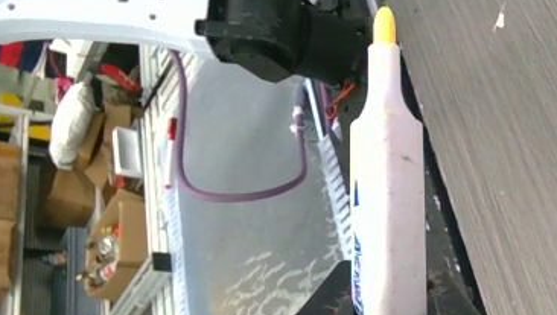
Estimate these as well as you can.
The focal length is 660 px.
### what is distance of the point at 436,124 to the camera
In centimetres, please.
About 51.6 centimeters

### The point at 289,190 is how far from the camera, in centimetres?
About 69.6 centimeters

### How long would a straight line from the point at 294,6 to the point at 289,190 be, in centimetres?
About 21.5 centimeters

